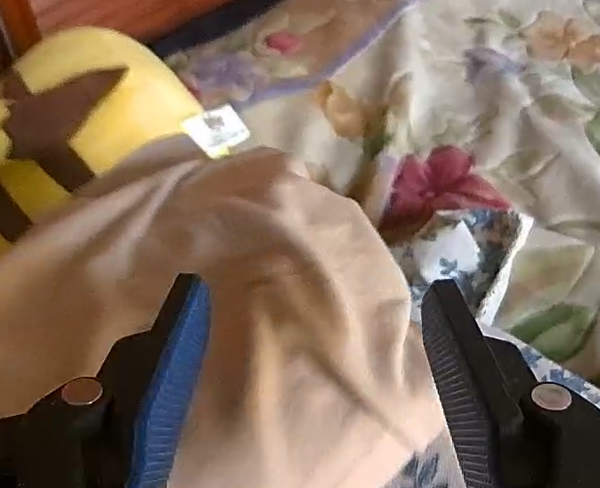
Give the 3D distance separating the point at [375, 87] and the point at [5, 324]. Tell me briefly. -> Around 55.3 centimetres, point to point.
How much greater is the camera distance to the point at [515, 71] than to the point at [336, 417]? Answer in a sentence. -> I'd say 54.3 centimetres.
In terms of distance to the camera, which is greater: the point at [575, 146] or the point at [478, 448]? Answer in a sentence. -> The point at [575, 146] is the more distant one.
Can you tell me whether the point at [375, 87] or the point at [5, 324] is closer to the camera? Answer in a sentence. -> It looks like the point at [5, 324] is nearer.
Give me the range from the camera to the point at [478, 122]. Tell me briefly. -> About 62.2 centimetres.
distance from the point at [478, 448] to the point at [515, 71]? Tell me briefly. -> Looks like 70.3 centimetres.
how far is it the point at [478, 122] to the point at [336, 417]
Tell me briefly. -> Just about 56.1 centimetres.
